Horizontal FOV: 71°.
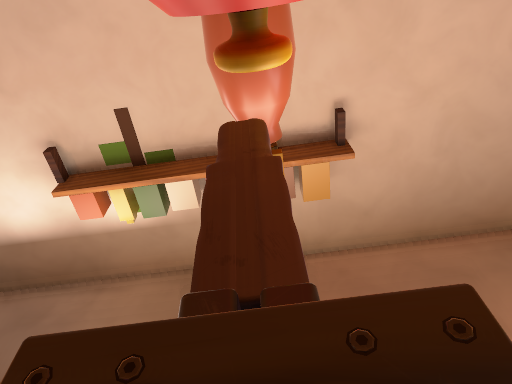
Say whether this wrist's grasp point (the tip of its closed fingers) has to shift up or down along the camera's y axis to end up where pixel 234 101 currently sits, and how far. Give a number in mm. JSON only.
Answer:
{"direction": "up", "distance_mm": 93}

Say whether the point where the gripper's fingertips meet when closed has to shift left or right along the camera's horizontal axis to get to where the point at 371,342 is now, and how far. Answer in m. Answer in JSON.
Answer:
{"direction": "right", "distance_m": 0.023}

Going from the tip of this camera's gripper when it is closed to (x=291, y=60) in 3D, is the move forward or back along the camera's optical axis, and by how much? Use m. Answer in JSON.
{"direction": "forward", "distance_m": 0.292}

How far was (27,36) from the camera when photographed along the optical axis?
2026 millimetres

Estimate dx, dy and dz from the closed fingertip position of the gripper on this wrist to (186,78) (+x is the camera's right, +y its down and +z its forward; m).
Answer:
(-0.418, -0.665, 2.016)

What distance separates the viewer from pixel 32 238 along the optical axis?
2769 mm

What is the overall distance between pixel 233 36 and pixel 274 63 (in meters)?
0.018

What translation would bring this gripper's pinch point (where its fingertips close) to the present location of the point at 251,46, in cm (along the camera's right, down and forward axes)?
(0.4, -2.2, -5.0)

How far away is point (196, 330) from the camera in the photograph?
0.061 m

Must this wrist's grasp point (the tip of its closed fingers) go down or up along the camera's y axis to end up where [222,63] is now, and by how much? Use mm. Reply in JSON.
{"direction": "up", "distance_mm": 18}

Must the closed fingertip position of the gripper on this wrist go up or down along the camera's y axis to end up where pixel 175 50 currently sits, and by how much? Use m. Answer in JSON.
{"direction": "up", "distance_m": 0.801}

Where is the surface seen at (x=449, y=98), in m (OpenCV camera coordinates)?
(1.249, -0.603, 2.314)

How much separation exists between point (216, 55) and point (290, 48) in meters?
0.025

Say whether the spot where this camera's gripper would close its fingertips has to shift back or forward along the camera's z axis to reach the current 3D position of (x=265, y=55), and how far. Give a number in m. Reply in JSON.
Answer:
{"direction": "back", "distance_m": 0.051}

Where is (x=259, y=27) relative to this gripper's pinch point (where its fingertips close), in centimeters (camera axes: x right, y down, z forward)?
(0.7, -2.9, -4.7)

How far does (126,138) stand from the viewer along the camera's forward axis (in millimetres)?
2365

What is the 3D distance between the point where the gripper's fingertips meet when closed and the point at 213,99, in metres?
2.179

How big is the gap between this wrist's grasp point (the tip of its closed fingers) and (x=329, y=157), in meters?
2.139

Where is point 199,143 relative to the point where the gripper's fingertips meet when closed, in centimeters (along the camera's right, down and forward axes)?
(-37.4, -30.0, 224.3)

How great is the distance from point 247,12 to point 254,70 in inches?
0.70
